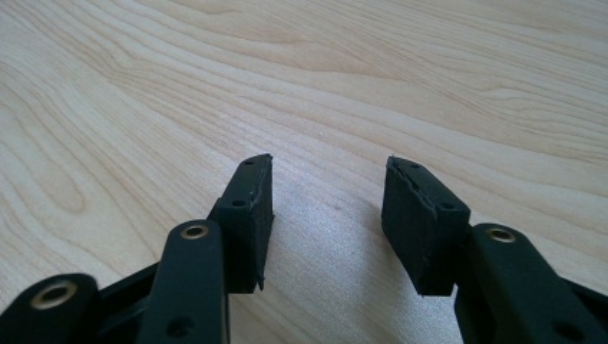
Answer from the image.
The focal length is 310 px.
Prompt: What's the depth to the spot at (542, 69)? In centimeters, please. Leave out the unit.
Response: 15.8

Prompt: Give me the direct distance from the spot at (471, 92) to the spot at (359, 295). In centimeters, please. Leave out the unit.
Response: 11.1

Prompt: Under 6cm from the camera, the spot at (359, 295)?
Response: no

